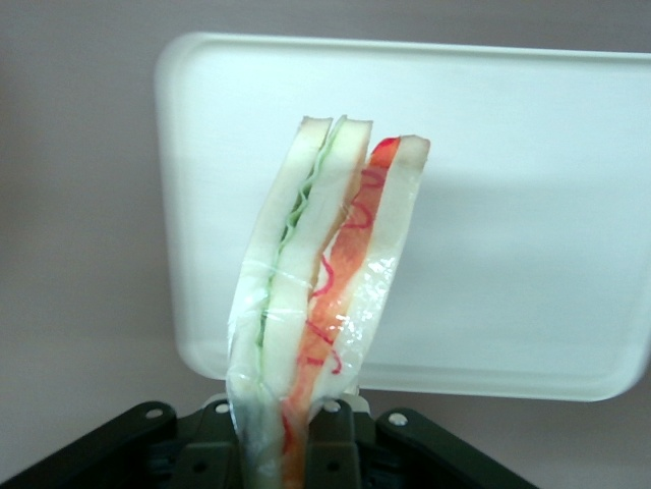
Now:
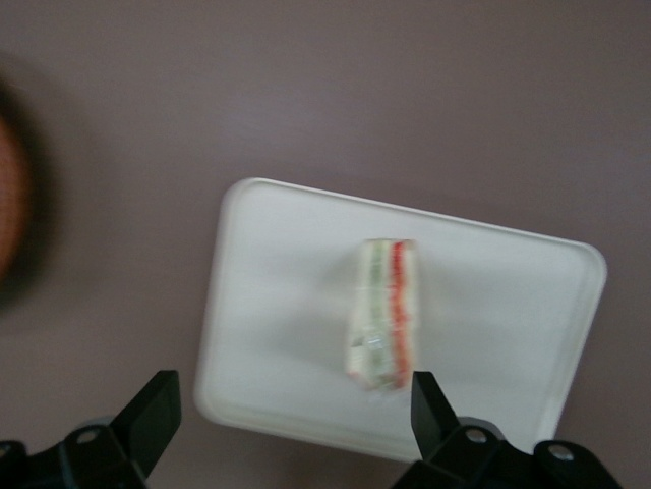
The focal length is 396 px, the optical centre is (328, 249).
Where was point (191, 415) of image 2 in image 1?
[197, 373]
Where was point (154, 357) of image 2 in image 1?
[135, 311]
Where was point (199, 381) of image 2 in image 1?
[197, 332]
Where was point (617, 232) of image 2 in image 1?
out of view
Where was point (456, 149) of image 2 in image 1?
out of view
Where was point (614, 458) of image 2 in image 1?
out of view
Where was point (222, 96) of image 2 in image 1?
out of view
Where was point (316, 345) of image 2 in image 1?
hidden
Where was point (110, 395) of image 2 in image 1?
[96, 364]
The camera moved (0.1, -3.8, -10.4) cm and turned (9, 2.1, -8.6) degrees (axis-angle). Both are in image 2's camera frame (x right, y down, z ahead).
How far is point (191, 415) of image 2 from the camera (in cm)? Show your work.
Same point in image 1: (197, 373)
Lens distortion: small
Without the rotation = (197, 373) rotated by (-9, -2.1, 8.6) degrees = (149, 423)
Parallax in x = 149 - 191 = -42 px
Pixels from centre = 149 - 328 = -179 px
Depth = (focal length * move right - pixels from centre * move ahead) / parallax = (396 * 0.1 - (-179) * (-10.4)) / (-42) = (39.6 - 1861.6) / (-42) = -1822 / (-42) = 43.4 cm
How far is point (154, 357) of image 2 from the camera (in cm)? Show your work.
Same point in image 1: (135, 311)
Lens distortion: small
Without the rotation = (135, 311) rotated by (-9, -2.1, 8.6) degrees = (98, 346)
Parallax in x = 98 - 154 = -56 px
Pixels from centre = 98 - 328 = -230 px
Depth = (focal length * move right - pixels from centre * move ahead) / parallax = (396 * 0.1 - (-230) * (-10.4)) / (-56) = (39.6 - 2392) / (-56) = -2352.4 / (-56) = 42.0 cm
